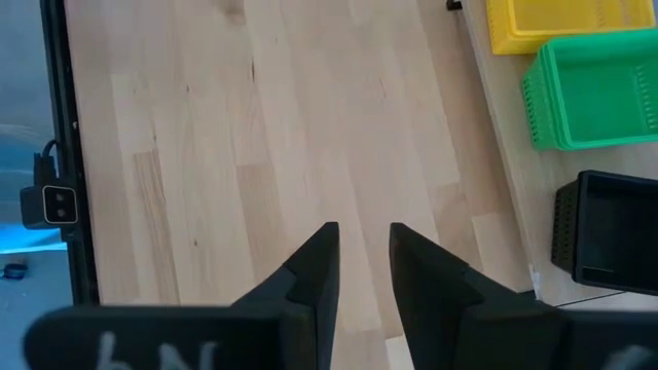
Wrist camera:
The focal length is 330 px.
Q1. Before approaching the black basket at x=604, y=251, how far must I move horizontally and vertically to be lined up? Give it in centimetres.
A1. For a straight-on approach to the black basket at x=604, y=251, shift the end effector 31.8 centimetres to the right and 15.5 centimetres down.

Q2. Is the black basket at x=604, y=251 still farther away than 30 centimetres along the line the tool tip is pointing?
A2. No

